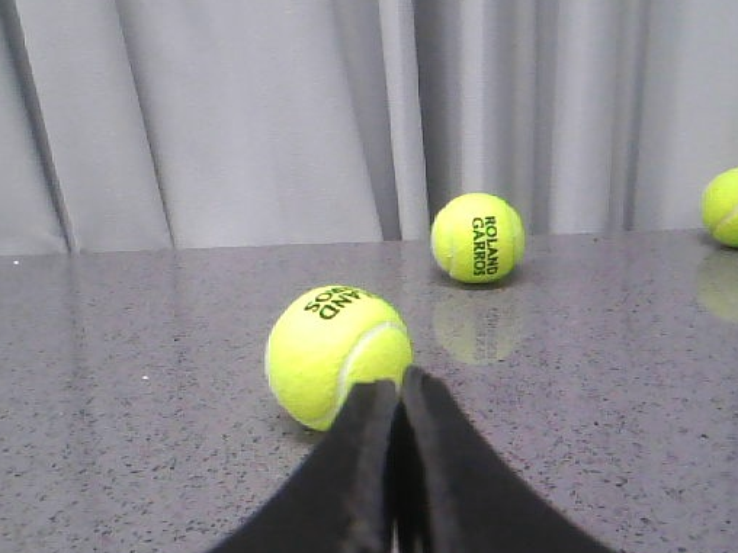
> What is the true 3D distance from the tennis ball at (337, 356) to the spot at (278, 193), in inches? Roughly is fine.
15
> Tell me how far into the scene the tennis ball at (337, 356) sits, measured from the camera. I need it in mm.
307
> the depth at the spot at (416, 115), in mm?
639
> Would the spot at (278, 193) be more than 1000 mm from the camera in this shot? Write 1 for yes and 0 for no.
0
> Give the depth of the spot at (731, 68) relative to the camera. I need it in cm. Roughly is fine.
61
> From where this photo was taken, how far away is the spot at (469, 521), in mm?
75
